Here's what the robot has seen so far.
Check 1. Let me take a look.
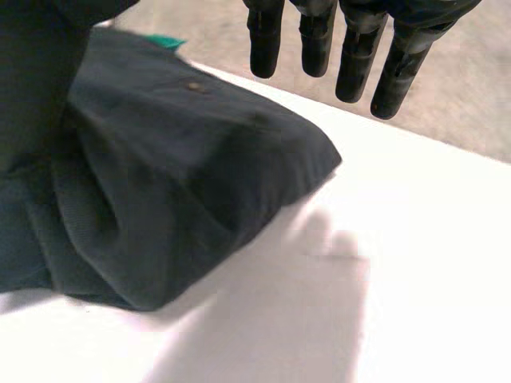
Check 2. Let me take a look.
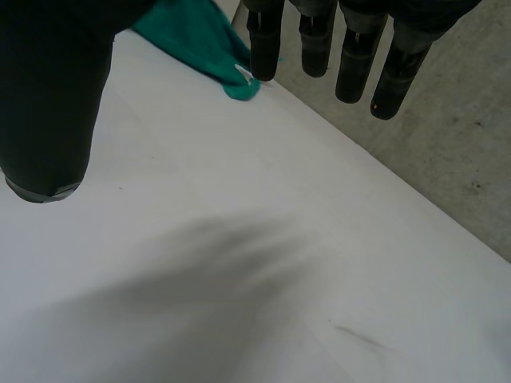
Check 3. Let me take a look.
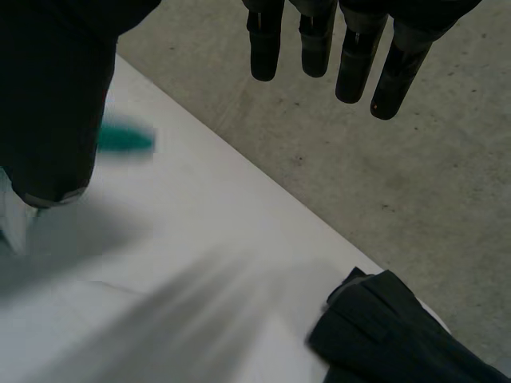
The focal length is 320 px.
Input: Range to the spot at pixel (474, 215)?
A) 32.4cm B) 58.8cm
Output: B)
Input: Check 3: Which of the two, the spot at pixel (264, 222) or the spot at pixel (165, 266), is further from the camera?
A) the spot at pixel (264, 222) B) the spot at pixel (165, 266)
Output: A)
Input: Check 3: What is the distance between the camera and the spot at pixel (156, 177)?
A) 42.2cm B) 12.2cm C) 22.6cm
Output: A)
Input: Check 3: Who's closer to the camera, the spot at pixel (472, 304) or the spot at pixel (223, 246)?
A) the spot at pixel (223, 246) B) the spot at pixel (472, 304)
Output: A)
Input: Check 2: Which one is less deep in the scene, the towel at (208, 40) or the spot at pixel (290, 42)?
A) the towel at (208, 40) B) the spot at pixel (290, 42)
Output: A)
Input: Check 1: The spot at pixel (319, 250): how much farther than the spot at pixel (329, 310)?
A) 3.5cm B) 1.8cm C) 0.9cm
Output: A)
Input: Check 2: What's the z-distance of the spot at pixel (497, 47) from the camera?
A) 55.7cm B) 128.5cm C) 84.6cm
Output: A)
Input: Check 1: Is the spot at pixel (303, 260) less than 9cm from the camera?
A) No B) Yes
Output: A)
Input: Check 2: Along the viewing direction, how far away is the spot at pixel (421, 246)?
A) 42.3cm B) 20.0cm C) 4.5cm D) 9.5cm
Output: A)
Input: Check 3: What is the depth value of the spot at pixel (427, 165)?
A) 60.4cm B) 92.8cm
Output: A)
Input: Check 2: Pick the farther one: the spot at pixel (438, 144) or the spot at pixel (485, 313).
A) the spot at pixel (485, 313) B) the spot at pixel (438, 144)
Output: B)
